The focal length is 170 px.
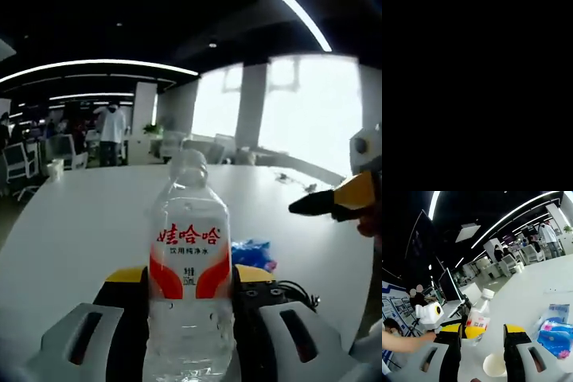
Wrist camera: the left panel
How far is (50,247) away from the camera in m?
0.27

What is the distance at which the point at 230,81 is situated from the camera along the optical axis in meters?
3.05

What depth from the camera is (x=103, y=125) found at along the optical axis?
89.22 inches

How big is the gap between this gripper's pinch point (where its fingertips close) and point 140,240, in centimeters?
27.1

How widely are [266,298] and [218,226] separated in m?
0.05

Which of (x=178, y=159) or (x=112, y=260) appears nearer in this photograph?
(x=178, y=159)

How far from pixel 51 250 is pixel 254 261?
44.1 centimetres

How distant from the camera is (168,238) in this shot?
0.09 metres

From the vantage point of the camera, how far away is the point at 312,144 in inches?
74.93

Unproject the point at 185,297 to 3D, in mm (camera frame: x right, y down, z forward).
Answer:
(-3, 55, 75)

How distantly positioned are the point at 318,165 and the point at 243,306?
8.411ft

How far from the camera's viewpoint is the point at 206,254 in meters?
0.09

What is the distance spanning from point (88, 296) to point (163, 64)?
14.372ft

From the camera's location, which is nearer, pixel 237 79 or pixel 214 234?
pixel 214 234

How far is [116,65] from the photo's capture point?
3292mm

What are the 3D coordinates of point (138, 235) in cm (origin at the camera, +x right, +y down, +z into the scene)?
(-12.3, 10.6, 37.7)

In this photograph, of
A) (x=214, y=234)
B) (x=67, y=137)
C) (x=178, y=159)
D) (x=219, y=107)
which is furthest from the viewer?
(x=219, y=107)

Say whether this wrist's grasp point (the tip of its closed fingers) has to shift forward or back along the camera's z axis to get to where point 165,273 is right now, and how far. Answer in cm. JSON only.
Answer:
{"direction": "back", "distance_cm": 4.1}

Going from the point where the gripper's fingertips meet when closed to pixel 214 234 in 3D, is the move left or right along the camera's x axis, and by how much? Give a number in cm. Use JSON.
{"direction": "right", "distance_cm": 2.0}

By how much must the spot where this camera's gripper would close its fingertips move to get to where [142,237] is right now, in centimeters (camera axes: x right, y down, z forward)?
(-10.6, 5.4, 25.2)

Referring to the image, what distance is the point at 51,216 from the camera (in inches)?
14.64

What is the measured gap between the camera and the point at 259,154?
2.35 m

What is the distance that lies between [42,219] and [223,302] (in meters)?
0.53

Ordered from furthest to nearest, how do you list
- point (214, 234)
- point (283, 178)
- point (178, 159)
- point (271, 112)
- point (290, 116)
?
point (271, 112) → point (290, 116) → point (283, 178) → point (178, 159) → point (214, 234)

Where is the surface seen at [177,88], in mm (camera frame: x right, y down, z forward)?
(-434, -3398, 4866)

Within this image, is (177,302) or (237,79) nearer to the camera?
(177,302)

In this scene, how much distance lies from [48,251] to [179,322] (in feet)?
1.19
